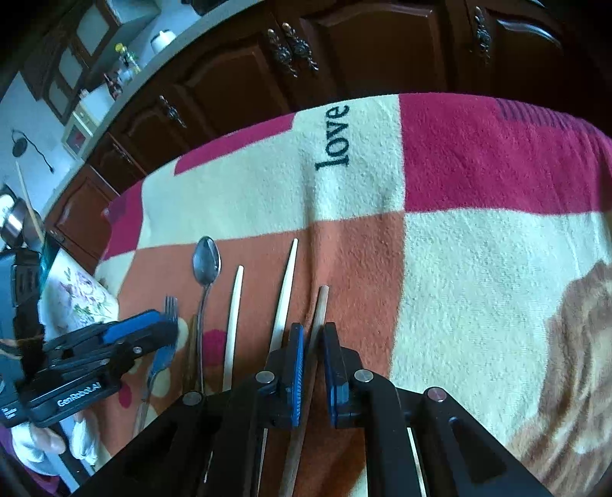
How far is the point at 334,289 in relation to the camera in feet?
0.442

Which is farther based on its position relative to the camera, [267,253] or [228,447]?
[267,253]

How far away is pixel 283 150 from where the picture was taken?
0.168 metres

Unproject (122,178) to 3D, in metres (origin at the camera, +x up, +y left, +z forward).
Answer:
(0.461, 0.920, 0.835)

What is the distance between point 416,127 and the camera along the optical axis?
0.407ft

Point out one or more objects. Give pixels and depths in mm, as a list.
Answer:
- wooden chopstick (319,310): 130 mm

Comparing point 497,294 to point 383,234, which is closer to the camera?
point 497,294

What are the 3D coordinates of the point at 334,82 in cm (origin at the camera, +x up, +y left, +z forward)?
(43.1, -5.9, 40.9)

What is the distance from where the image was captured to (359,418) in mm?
66

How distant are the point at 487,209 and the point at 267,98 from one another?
0.586 m

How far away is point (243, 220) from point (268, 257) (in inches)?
1.85

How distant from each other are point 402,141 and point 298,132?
0.262ft

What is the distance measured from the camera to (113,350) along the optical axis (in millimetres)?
103

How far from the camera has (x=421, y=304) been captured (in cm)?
11.2

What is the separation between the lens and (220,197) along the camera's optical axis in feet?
0.654

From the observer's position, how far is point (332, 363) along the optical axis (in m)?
0.087

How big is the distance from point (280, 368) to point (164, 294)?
17.1cm

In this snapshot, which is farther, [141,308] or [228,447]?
[141,308]
